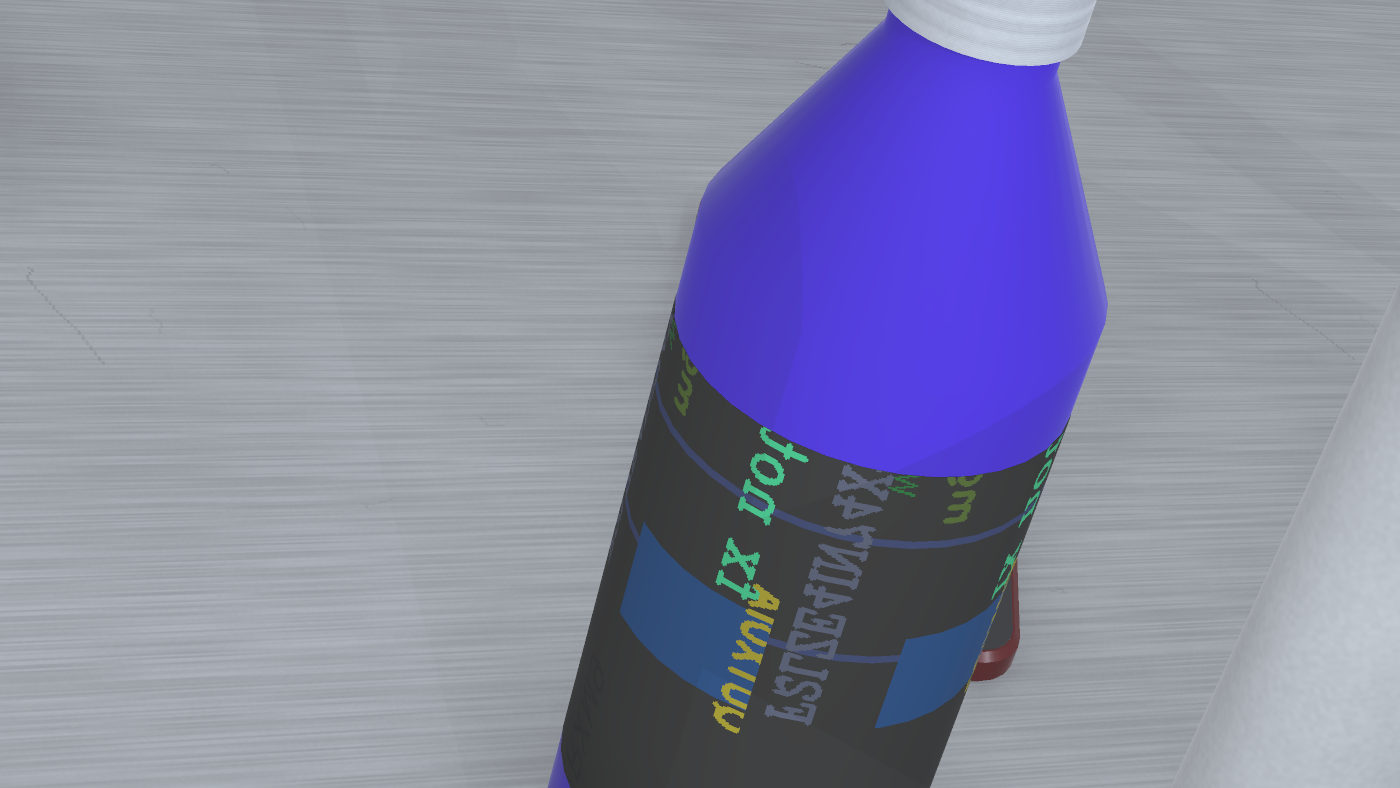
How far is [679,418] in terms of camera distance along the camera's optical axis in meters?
0.402

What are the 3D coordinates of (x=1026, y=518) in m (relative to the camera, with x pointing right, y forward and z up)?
(0.051, 0.410, -0.019)

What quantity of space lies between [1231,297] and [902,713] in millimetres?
279

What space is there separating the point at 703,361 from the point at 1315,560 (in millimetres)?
185

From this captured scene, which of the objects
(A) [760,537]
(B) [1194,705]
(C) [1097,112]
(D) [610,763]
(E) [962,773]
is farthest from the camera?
(C) [1097,112]

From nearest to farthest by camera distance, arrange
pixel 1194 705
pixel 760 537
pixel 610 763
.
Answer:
pixel 760 537
pixel 610 763
pixel 1194 705

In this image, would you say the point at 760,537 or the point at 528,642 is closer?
the point at 760,537

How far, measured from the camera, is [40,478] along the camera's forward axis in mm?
509

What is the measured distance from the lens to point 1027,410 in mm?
386

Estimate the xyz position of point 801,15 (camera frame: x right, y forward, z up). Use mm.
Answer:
(29, 740, 107)

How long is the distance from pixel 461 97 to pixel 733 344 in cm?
29.1

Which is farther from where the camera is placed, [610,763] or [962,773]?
[962,773]

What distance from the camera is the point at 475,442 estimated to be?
1.799ft

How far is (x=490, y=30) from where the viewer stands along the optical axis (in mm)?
693

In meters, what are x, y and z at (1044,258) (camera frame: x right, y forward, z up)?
(0.050, 0.379, 0.020)

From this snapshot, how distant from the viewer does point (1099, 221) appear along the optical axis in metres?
0.683

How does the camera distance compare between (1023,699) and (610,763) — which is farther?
(1023,699)

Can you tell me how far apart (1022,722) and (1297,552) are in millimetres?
300

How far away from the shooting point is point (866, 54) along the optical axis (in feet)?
1.244

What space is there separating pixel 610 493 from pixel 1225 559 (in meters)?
0.138

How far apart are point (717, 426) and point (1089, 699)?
0.162m

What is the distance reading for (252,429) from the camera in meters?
0.535

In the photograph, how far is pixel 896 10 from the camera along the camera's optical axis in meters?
0.369
